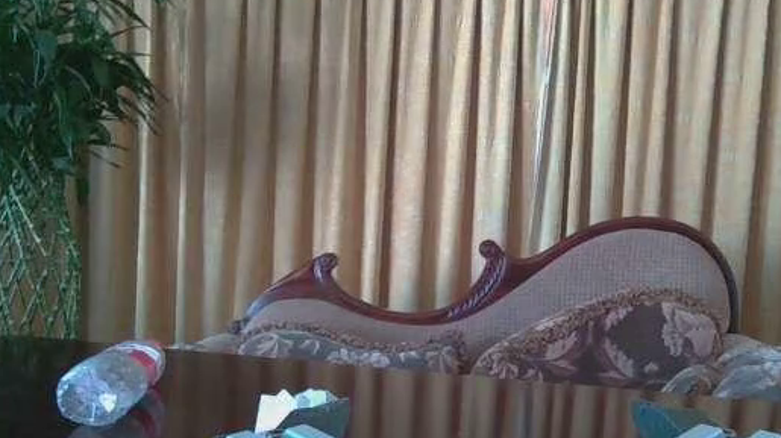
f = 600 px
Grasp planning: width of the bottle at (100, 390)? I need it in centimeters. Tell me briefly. From the image, the width of the bottle at (100, 390) is estimated at 6.3 centimeters.
